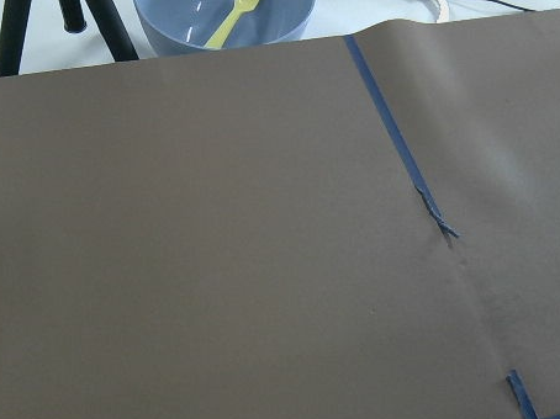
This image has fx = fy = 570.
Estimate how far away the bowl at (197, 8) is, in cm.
60.9
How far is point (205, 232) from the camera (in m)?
0.454
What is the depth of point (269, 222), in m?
0.461
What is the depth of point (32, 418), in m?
0.378
